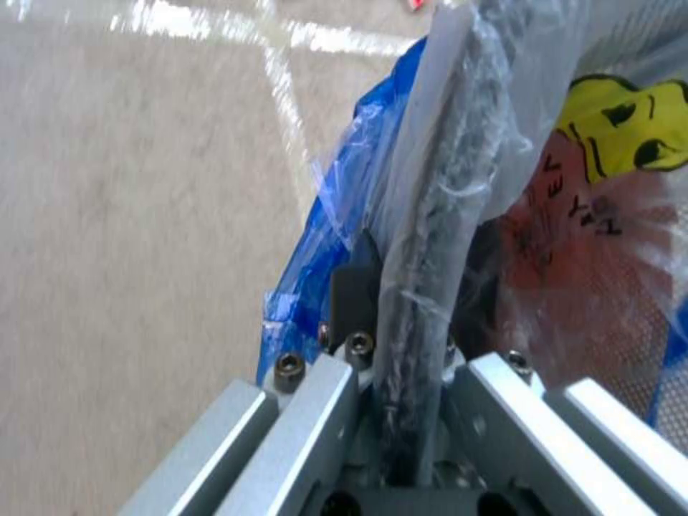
The distance from the camera to the spot at (292, 141) is 624 mm.
Going straight from the spot at (44, 306) to the spot at (13, 343) covers 39 mm.
Measured from the camera, the spot at (13, 343) is 388 mm away.
Of the spot at (93, 97) and the spot at (664, 51), the more remote from the camera is the spot at (93, 97).
